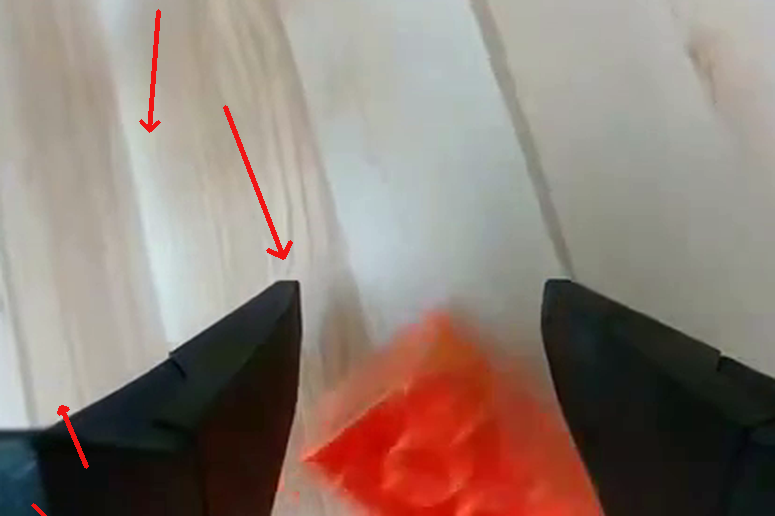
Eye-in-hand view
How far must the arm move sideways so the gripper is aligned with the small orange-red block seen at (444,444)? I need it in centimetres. 0.6 centimetres to the right
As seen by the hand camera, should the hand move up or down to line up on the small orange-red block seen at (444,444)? down
